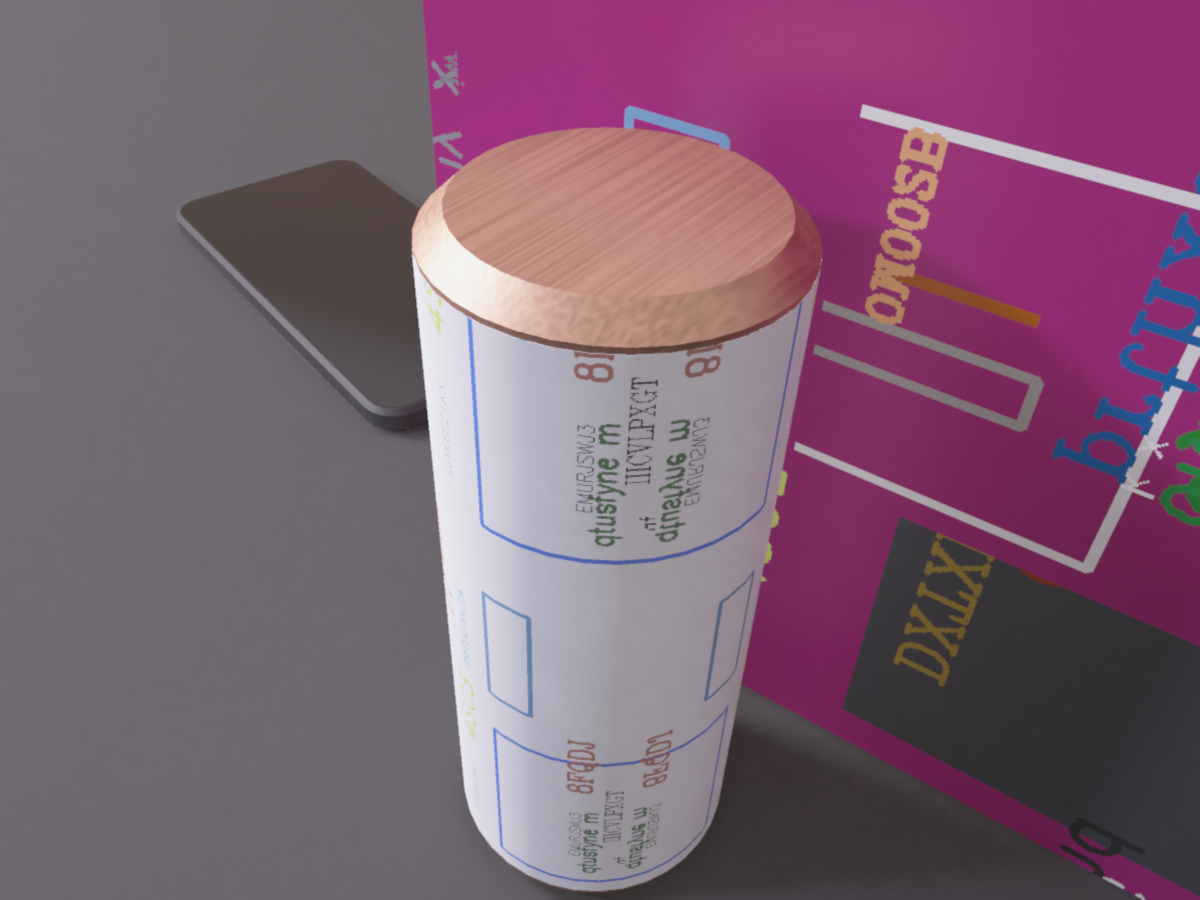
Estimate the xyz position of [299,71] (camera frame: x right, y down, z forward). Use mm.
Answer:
(-145, -182, 508)

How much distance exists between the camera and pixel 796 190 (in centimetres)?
16.5

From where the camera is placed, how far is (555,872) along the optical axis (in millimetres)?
196

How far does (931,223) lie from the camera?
15.5 centimetres

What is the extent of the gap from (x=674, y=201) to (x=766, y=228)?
1.3 cm

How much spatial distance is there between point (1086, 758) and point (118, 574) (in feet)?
0.726

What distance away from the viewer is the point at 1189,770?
0.182m

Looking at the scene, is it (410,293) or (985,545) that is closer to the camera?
(985,545)

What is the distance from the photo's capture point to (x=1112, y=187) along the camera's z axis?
0.453 feet

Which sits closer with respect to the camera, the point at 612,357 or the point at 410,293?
the point at 612,357

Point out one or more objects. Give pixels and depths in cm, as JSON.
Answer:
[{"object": "phone", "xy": [327, 277], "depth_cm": 35.3}]

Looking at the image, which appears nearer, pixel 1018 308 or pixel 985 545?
pixel 1018 308

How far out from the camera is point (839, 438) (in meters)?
0.186

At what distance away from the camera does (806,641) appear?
22.0cm

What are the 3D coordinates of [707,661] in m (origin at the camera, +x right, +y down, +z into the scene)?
(0.017, 0.033, 0.162)

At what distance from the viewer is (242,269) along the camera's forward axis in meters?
0.356

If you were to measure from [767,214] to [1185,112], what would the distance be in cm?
5.2

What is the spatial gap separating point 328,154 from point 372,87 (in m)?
0.072
